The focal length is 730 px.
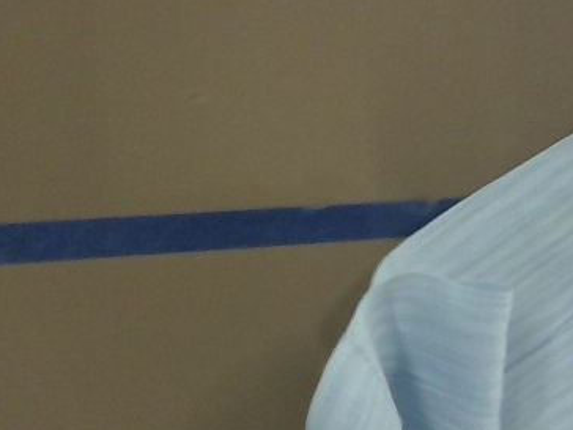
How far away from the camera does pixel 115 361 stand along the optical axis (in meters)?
0.188

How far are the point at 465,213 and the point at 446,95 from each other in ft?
0.106

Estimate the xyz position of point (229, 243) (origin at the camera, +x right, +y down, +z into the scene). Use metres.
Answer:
(-0.015, 0.007, 0.189)

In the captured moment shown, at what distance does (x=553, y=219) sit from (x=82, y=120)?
0.127 metres

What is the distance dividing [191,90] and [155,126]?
0.013 metres

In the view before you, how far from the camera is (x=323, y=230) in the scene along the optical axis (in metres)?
0.192

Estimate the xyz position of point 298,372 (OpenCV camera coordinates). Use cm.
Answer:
(0.3, 4.1, 19.4)

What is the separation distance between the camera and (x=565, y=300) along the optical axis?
0.200m

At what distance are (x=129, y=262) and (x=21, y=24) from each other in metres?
0.062

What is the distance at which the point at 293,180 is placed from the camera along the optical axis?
19.0 cm

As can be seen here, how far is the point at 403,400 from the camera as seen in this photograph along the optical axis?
0.614ft

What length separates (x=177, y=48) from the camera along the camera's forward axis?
184 millimetres

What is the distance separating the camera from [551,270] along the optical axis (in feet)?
0.653

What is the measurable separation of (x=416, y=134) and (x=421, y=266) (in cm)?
3.6

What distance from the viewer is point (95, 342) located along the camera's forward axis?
7.35 inches

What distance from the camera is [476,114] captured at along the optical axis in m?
0.196

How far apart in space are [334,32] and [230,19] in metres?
0.027

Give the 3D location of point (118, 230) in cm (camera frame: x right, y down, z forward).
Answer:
(-4.1, 0.4, 18.5)
